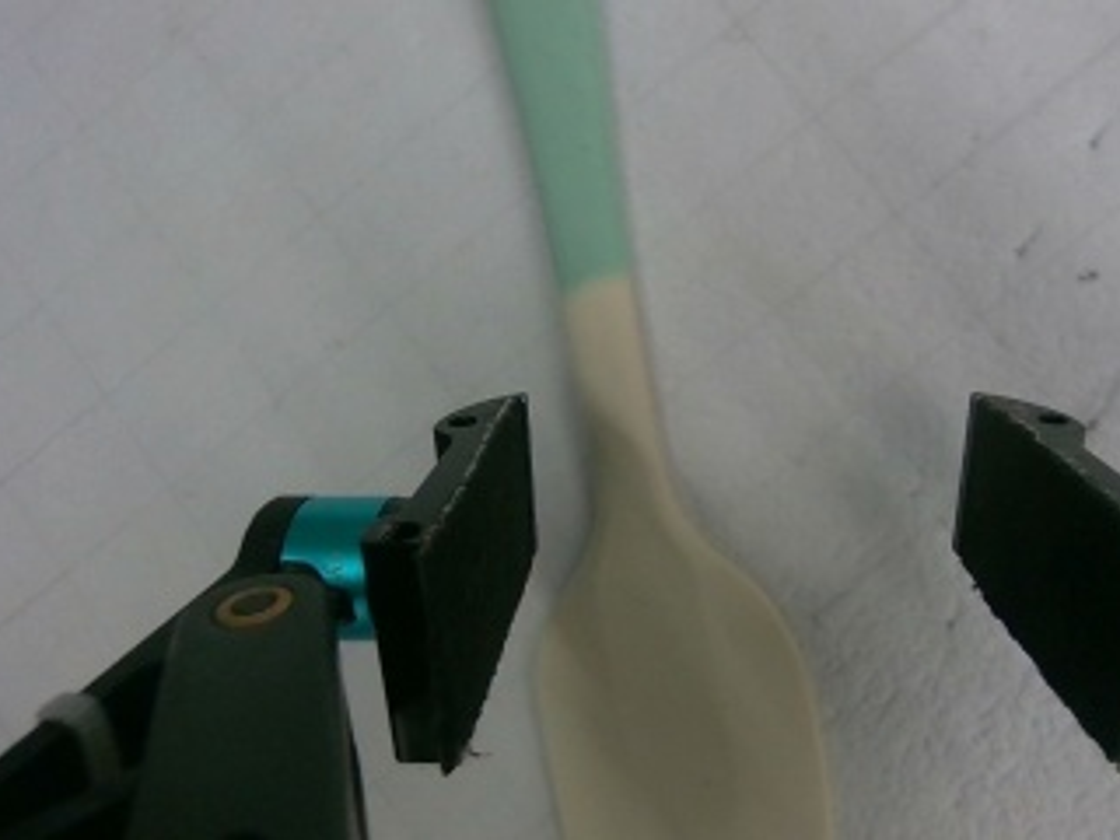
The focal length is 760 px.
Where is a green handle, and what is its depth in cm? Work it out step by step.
Location: (568, 113)
Edge pixels: (529, 147), (614, 126)
Apparent size = √((614 − 529)² + (147 − 126)²) = 88 px
Actual size ≈ 1.4 cm
Distance = focal length × actual size / apparent size = 760 × 1.4 / 88 = 12.1 cm
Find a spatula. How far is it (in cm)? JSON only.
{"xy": [677, 691], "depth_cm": 11.6}
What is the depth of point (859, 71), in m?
0.117
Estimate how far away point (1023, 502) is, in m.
0.081
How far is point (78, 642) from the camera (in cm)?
12.7
